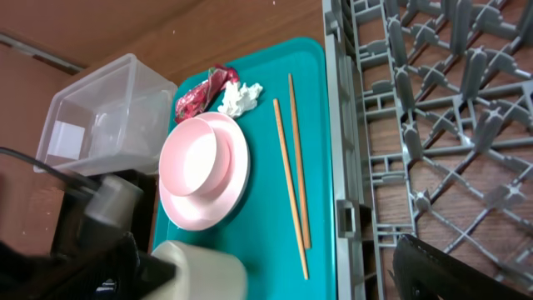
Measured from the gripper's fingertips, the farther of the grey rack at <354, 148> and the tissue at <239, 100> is the tissue.
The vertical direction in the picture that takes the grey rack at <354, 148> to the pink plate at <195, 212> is down.
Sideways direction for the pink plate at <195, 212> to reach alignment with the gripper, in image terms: right.
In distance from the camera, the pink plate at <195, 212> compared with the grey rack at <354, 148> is farther.
